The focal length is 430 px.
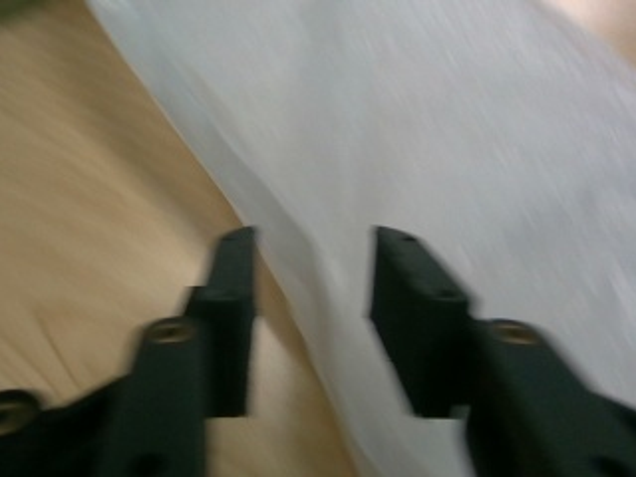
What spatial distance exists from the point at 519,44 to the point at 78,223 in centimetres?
23.2

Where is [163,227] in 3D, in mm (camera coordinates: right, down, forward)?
(-55, -4, 149)

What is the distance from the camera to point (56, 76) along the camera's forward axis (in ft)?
0.586

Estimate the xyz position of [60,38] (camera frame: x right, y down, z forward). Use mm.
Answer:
(-121, -94, 191)

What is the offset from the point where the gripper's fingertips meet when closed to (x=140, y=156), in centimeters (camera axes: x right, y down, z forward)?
(-6.8, -3.9, 5.1)

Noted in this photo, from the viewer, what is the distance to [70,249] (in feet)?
0.455

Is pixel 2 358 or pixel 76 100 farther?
pixel 76 100

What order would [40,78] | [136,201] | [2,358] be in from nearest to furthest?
[2,358], [136,201], [40,78]

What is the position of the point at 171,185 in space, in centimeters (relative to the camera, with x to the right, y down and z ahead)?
(-5.5, -2.0, 15.8)

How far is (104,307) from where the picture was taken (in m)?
0.131

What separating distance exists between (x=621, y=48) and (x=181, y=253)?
0.257 meters

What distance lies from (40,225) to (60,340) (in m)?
0.044

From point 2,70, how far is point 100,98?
0.155 feet

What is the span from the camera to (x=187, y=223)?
0.151 meters

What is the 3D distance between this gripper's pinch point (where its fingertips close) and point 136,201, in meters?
0.078

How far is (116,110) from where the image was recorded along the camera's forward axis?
17.4 cm

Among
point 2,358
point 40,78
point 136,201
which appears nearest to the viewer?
point 2,358

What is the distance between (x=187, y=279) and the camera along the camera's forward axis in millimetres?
140

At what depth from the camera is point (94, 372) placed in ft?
0.359

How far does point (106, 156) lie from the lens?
0.161m

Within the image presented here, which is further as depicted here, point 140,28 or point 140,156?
point 140,28

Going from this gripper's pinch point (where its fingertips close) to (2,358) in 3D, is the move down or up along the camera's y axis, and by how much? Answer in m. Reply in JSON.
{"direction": "down", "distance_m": 0.029}

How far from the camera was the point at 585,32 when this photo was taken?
0.250 meters

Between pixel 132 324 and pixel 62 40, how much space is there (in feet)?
0.486

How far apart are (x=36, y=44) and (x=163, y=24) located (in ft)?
0.194
